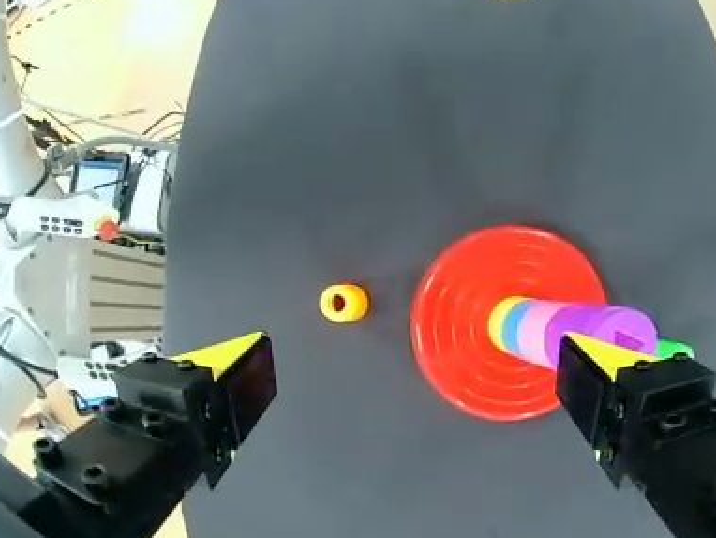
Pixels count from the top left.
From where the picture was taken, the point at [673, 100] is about 30.5 cm away.
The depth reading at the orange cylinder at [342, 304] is 31.3 cm.
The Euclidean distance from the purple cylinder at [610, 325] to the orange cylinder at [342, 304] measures 21.2 cm.
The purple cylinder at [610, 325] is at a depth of 13.0 cm.
